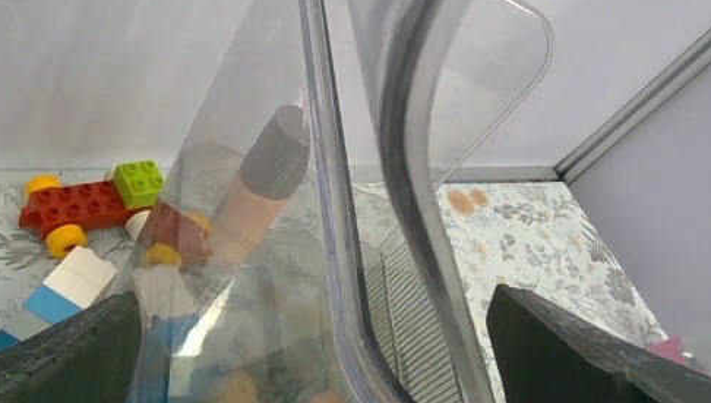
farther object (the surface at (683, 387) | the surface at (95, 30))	The surface at (95, 30).
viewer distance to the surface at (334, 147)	17.6 cm.
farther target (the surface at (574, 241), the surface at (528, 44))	The surface at (574, 241).
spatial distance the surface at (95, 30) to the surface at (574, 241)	67.1 cm.
